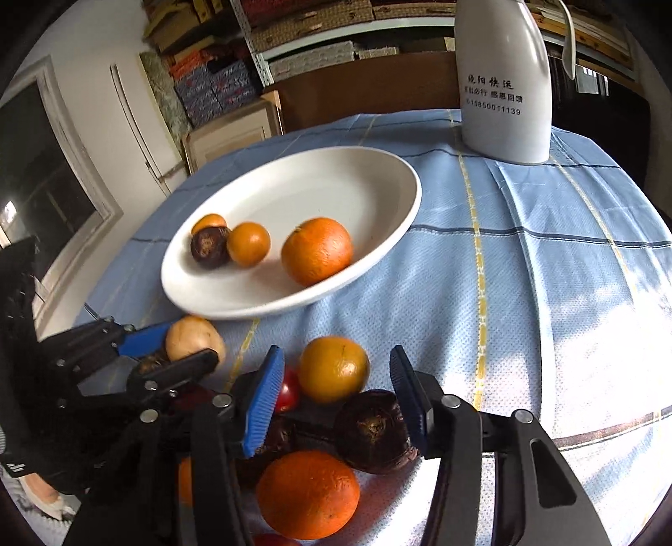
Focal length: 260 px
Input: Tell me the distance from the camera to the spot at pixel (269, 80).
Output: 89.4 cm, roughly.
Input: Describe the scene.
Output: A table with a blue cloth holds a white oval plate with a few pieces of orange and dark purple produce, and more round produce lies in front of it. Black gripper parts, some with blue pads, reach in from the bottom and left, and a light-coloured jug with printed writing stands at the back. Behind the table are shelves with boxes and baskets.
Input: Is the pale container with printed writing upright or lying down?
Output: It is standing upright.
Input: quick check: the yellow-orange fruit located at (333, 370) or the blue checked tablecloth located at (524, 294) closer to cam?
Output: Should be the yellow-orange fruit.
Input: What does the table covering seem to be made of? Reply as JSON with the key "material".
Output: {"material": "fabric"}
